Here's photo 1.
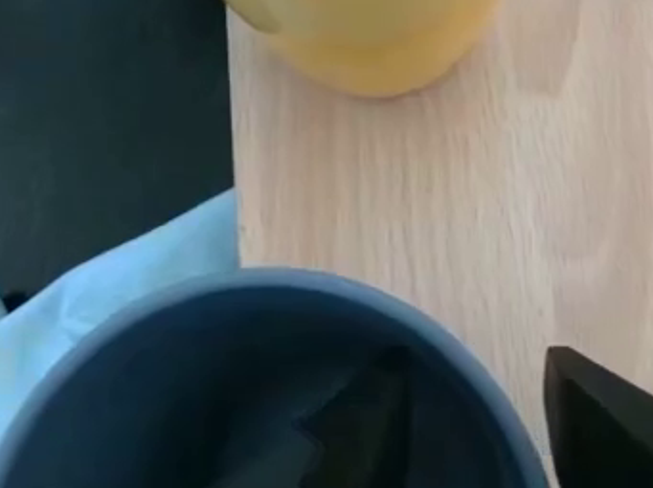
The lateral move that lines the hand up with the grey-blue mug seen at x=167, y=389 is 5.7 cm to the left.
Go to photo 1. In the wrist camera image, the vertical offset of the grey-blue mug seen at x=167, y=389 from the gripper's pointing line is 0.5 cm down.
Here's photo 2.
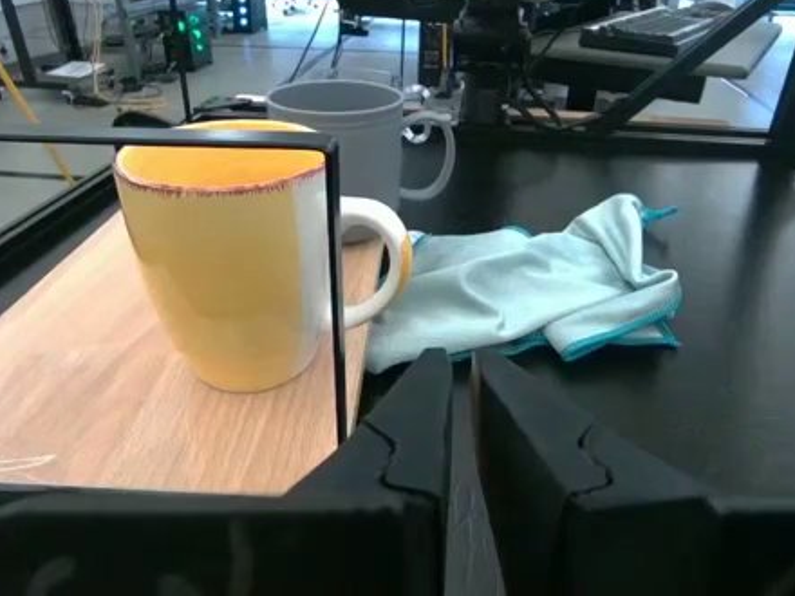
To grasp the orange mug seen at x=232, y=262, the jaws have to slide left.
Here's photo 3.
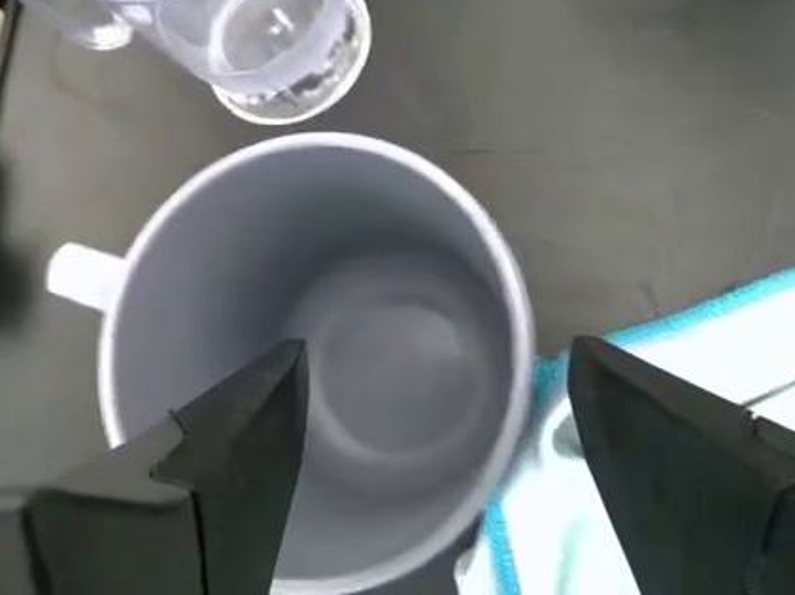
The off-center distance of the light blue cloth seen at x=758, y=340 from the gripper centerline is 8.7 cm to the right.
